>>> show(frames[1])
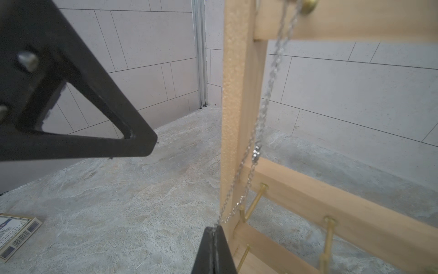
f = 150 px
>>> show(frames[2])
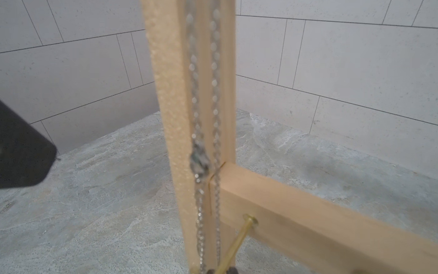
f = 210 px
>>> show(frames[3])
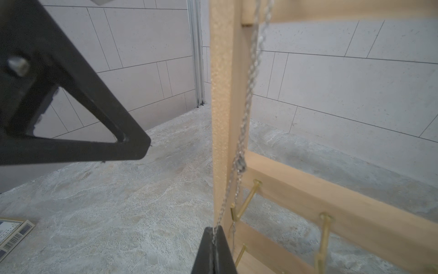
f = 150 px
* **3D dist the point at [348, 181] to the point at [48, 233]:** 573 millimeters
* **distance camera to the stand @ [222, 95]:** 79 millimeters
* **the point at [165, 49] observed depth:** 543 millimeters
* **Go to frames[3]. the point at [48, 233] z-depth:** 265 millimeters
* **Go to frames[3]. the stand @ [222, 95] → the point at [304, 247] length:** 262 millimeters
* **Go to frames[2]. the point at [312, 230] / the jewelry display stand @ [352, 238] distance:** 12 millimeters
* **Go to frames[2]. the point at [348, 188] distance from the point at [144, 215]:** 316 millimeters
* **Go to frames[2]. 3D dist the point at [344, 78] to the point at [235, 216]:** 407 millimeters
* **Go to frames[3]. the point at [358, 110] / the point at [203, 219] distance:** 412 millimeters
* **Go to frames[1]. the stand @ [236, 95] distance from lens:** 80 millimeters
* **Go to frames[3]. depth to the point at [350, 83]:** 345 millimeters
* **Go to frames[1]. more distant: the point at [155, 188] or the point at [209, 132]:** the point at [209, 132]
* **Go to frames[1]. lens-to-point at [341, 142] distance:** 404 millimeters
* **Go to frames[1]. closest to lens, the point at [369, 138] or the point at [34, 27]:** the point at [34, 27]
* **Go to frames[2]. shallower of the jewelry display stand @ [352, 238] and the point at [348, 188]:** the jewelry display stand @ [352, 238]
